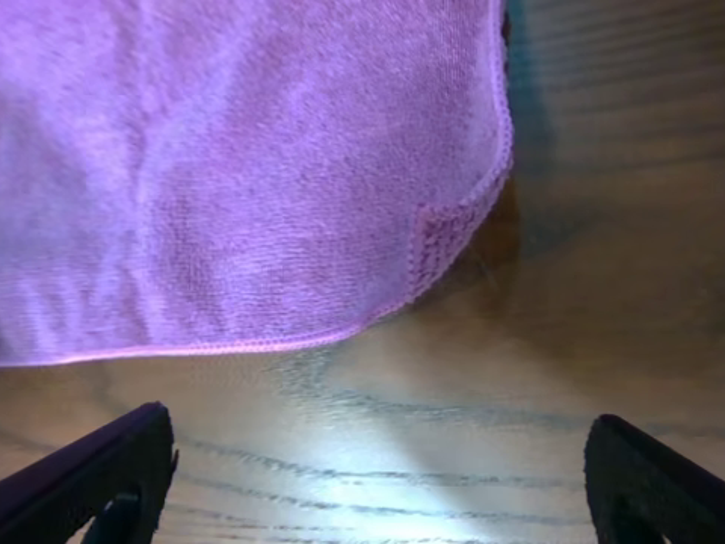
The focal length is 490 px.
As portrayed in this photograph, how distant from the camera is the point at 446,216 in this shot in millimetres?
118

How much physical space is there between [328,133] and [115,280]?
0.337ft

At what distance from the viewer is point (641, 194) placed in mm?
145

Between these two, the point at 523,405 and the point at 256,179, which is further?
the point at 256,179

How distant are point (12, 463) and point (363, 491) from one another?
0.16 metres

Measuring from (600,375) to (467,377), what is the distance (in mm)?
40

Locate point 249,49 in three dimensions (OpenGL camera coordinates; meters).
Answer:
(-0.042, 0.085, -0.186)

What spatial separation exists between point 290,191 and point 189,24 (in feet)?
0.28

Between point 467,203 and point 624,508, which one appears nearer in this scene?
point 624,508

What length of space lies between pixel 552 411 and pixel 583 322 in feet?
0.10

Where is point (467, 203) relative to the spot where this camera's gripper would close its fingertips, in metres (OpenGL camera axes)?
(0.023, 0.051, -0.025)

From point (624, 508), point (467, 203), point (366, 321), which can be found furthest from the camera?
point (366, 321)

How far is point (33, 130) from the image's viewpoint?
0.709ft

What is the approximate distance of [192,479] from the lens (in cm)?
18.5

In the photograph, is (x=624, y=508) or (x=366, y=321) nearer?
(x=624, y=508)

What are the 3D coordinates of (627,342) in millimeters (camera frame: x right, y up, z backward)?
(79, -21, -143)

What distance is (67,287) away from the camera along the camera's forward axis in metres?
0.20

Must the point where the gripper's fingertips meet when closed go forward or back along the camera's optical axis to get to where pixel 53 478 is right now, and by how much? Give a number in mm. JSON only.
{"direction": "back", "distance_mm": 29}

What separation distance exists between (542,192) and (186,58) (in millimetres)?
146

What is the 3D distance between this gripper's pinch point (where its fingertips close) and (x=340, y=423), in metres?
0.08

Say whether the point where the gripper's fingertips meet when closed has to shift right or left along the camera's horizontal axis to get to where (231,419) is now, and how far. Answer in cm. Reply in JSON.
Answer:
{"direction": "left", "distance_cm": 5.1}

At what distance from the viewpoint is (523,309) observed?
0.503ft

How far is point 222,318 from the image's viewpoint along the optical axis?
182 mm

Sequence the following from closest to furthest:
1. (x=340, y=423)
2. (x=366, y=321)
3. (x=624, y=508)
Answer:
(x=624, y=508) < (x=366, y=321) < (x=340, y=423)

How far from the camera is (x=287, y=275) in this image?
175 millimetres

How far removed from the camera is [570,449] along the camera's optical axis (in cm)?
14.6

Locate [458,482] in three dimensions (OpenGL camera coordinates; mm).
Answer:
(31, -67, -156)
